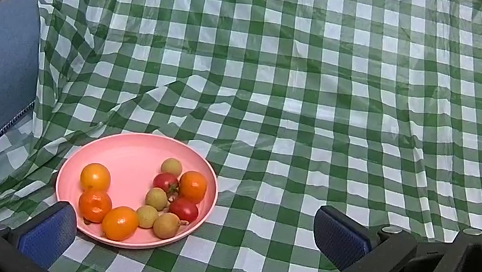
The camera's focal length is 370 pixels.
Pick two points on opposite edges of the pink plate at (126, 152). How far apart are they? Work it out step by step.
True size ≈ 19.8 cm
Edges: (55, 185), (217, 197)
Apparent size = √((217 - 55)² + (197 - 185)²) = 162 px
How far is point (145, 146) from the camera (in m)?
0.516
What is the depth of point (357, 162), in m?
0.535
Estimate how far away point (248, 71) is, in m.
0.691
